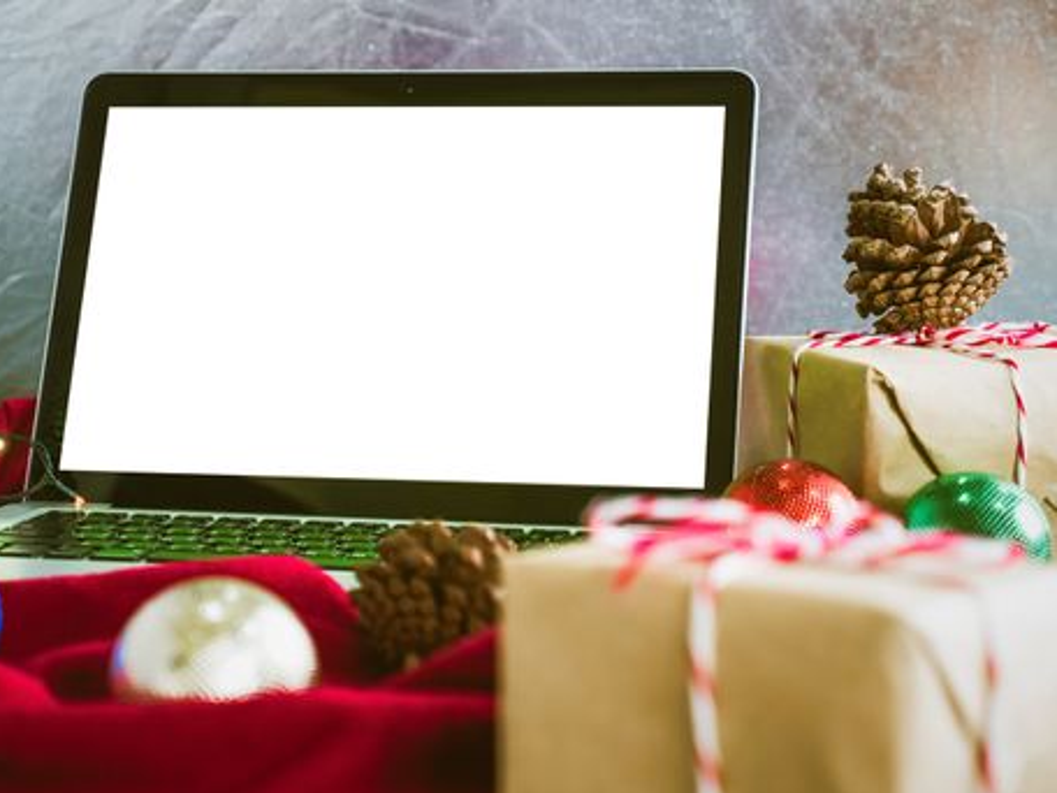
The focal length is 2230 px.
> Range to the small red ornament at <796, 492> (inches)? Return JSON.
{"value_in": 35.3}
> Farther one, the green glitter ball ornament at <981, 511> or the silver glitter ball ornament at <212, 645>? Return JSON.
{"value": "green glitter ball ornament"}
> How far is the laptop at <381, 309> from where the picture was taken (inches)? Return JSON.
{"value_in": 42.8}
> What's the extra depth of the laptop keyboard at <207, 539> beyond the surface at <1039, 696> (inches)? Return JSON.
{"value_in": 14.8}
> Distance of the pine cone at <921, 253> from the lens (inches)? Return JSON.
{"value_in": 40.0}
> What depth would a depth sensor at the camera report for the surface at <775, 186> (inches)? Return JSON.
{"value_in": 47.2}
